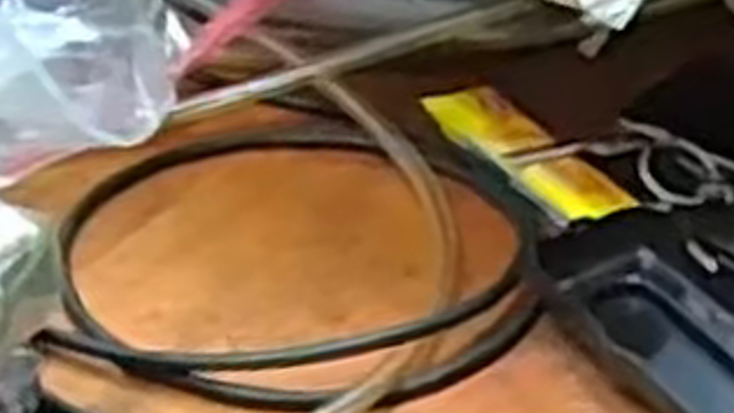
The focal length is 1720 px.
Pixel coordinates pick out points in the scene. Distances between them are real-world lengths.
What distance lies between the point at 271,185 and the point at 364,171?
35 mm

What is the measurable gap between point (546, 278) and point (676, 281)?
4.3 centimetres

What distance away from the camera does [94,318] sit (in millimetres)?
570

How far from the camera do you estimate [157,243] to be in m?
0.612

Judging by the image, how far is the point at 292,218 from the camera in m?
0.624

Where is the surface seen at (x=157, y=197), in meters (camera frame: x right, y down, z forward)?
(-0.078, -0.003, 0.641)

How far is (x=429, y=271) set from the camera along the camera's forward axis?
596mm

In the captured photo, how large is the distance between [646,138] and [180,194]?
17.5 centimetres

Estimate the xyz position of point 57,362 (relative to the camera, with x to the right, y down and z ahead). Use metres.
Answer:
(-0.098, 0.049, 0.543)

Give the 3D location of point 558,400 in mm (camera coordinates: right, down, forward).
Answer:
(61, 62, 548)

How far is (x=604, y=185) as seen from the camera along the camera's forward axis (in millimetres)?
628

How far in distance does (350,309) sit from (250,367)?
0.145 feet

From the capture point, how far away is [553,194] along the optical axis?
62.3cm

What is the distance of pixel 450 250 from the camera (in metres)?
0.603

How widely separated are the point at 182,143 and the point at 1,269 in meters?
0.311

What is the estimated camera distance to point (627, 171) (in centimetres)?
63.5

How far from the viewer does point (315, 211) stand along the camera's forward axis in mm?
629
